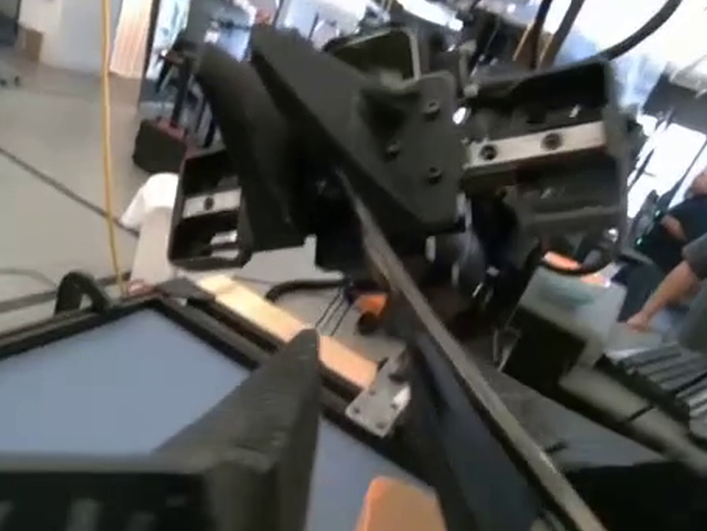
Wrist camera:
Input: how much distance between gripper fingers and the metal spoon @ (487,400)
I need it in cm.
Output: The gap is 4.1 centimeters.
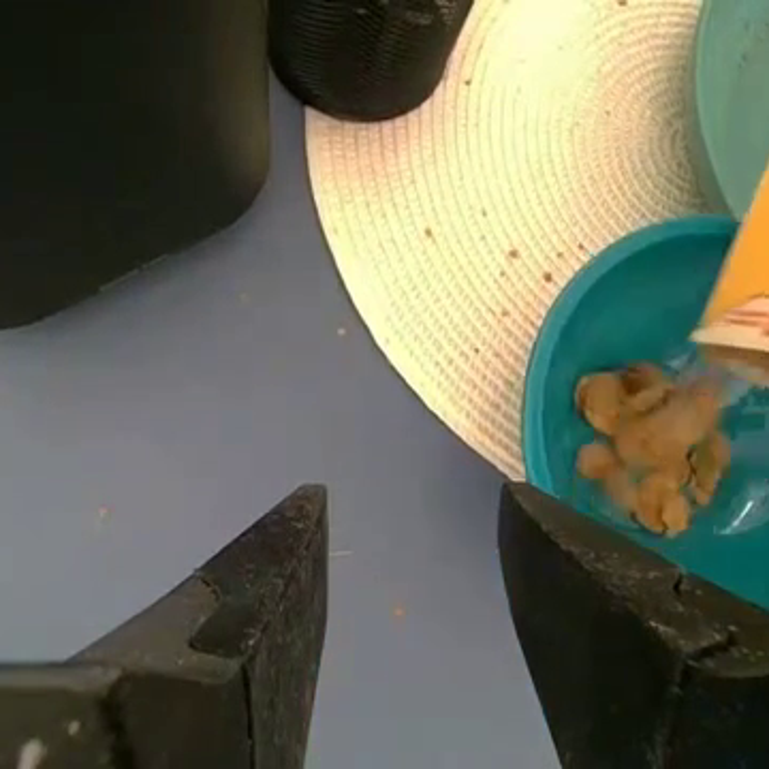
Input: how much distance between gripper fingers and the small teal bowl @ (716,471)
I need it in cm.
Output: The gap is 20.5 centimeters.
